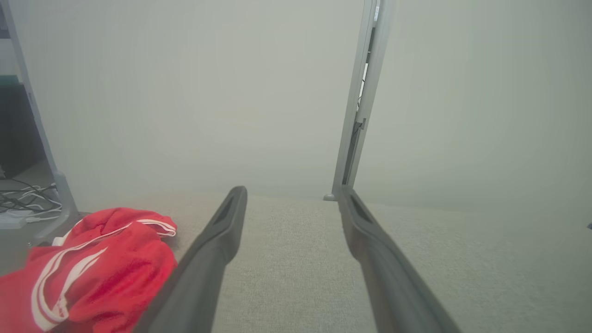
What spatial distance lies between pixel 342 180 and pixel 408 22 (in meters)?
0.471

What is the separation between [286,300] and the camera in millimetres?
251

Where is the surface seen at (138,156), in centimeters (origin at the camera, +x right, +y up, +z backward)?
(-52.0, 6.5, -73.2)

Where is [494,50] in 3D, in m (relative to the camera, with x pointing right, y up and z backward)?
(0.531, 0.337, -0.586)

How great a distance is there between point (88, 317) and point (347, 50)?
0.692m

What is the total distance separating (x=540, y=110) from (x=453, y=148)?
0.862 ft

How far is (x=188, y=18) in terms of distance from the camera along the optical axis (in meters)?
0.571

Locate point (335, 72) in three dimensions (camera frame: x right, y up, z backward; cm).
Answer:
(10.6, 28.3, -62.2)

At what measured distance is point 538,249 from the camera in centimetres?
37.6

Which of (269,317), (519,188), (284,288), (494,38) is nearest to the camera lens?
(269,317)

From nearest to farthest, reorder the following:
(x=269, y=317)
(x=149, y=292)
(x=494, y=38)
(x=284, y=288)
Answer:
1. (x=149, y=292)
2. (x=269, y=317)
3. (x=284, y=288)
4. (x=494, y=38)

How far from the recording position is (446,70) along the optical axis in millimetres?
614

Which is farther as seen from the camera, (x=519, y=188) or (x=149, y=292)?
(x=519, y=188)

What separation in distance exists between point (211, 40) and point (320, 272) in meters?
0.626

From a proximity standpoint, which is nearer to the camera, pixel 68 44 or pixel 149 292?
pixel 149 292

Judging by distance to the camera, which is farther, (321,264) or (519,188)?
(519,188)

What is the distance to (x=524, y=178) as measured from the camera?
73.0cm

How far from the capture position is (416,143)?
2.311ft

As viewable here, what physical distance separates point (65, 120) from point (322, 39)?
2.714 feet

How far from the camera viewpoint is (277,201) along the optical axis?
474mm

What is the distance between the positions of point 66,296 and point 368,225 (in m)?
0.267

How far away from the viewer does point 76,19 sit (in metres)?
0.569

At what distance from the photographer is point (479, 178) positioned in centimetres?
74.1
